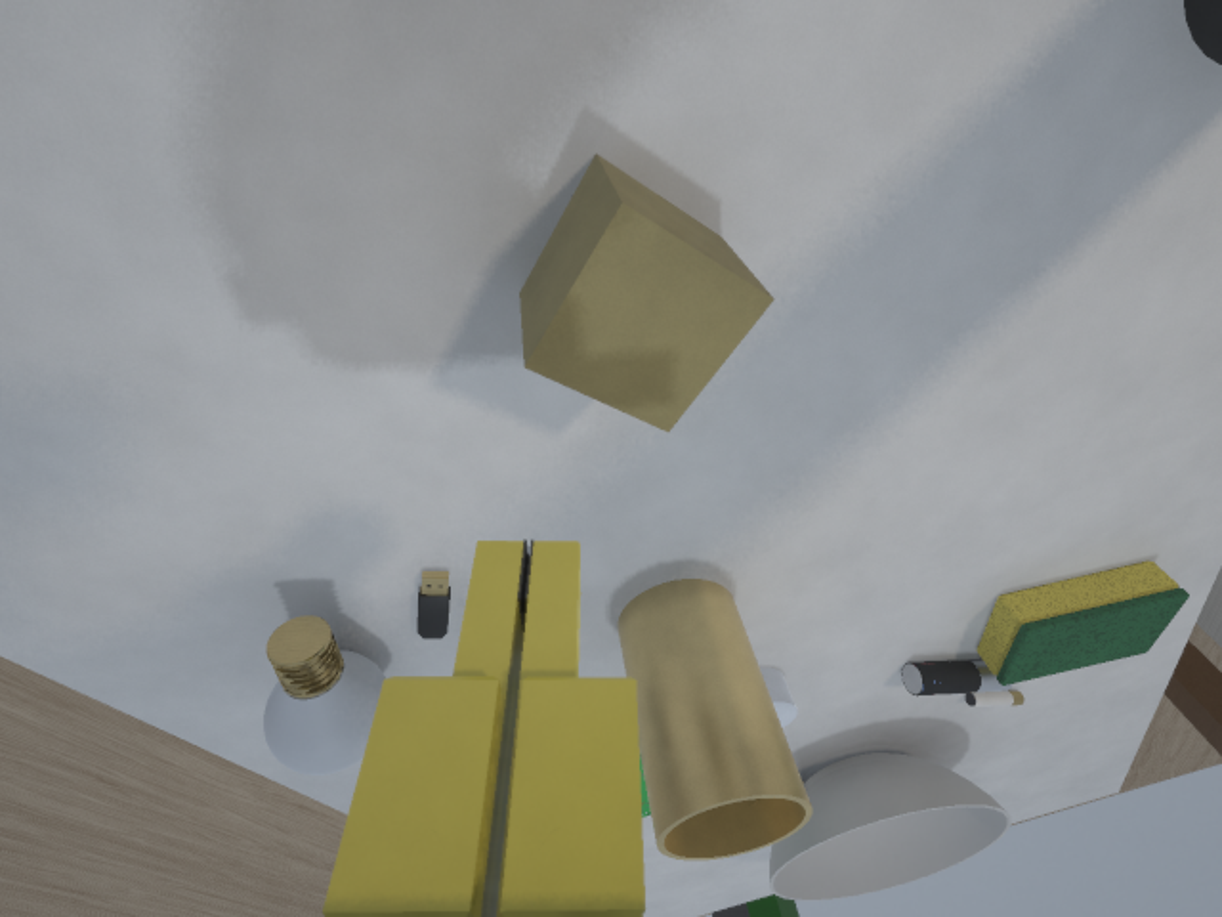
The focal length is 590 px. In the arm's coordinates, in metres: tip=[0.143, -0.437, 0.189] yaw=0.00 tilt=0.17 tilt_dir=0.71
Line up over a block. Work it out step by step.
Block: at (634, 300)
Going straight down, the gripper lands at: (520, 360)
Gap right in the picture ~ 0.031 m
Gap up in the picture ~ 0.044 m
Picture right, in the arm's axes = (cos(yaw), sin(yaw)) = (cos(0.00), sin(0.00)) = (1.000, 0.000)
Picture up, in the arm's axes = (-sin(yaw), cos(yaw)) = (0.000, 1.000)
Move = gap right * picture right + gap up * picture up = 0.031 * (1.000, 0.000) + 0.044 * (0.000, 1.000) = (0.031, 0.044) m
Target = tip + move = (0.143, -0.437) + (0.031, 0.044) = (0.174, -0.393) m
Length of the move = sqrt(0.031**2 + 0.044**2) = 0.054 m
Lined up before moving (within 0.02 m)? 0.054 >= 0.02, so no
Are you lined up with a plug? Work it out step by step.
Plug: at (434, 604)
Going straight down, the gripper lands at: (520, 360)
Gap right in the picture ~ -0.050 m
Gap up in the picture ~ -0.125 m
Picture right, in the arm's axes = (cos(yaw), sin(yaw)) = (cos(0.00), sin(0.00)) = (1.000, 0.000)
Picture up, in the arm's axes = (-sin(yaw), cos(yaw)) = (0.000, 1.000)
Move = gap right * picture right + gap up * picture up = -0.050 * (1.000, 0.000) + (-0.125) * (0.000, 1.000) = (-0.050, -0.125) m
Target = tip + move = (0.143, -0.437) + (-0.050, -0.125) = (0.093, -0.562) m
Length of the move = sqrt((-0.050)**2 + (-0.125)**2) = 0.135 m
Lined up (within 0.02 m)? 0.135 >= 0.02, so no
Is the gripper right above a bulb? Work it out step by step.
Bulb: at (317, 698)
Going straight down, the gripper lands at: (520, 360)
Gap right in the picture ~ -0.099 m
Gap up in the picture ~ -0.139 m
Picture right, in the arm's axes = (cos(yaw), sin(yaw)) = (cos(0.00), sin(0.00)) = (1.000, 0.000)
Picture up, in the arm's axes = (-sin(yaw), cos(yaw)) = (0.000, 1.000)
Move = gap right * picture right + gap up * picture up = -0.099 * (1.000, 0.000) + (-0.139) * (0.000, 1.000) = (-0.099, -0.139) m
Target = tip + move = (0.143, -0.437) + (-0.099, -0.139) = (0.044, -0.576) m
Length of the move = sqrt((-0.099)**2 + (-0.139)**2) = 0.171 m
Lined up (within 0.02 m)? 0.171 >= 0.02, so no
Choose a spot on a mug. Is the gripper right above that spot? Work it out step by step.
Mug: at (707, 726)
Going straight down, the gripper lands at: (520, 360)
Gap right in the picture ~ 0.066 m
Gap up in the picture ~ -0.134 m
Picture right, in the arm's axes = (cos(yaw), sin(yaw)) = (cos(0.00), sin(0.00)) = (1.000, 0.000)
Picture up, in the arm's axes = (-sin(yaw), cos(yaw)) = (0.000, 1.000)
Move = gap right * picture right + gap up * picture up = 0.066 * (1.000, 0.000) + (-0.134) * (0.000, 1.000) = (0.066, -0.134) m
Target = tip + move = (0.143, -0.437) + (0.066, -0.134) = (0.209, -0.571) m
Length of the move = sqrt(0.066**2 + (-0.134)**2) = 0.149 m
Lined up (within 0.02 m)? 0.149 >= 0.02, so no
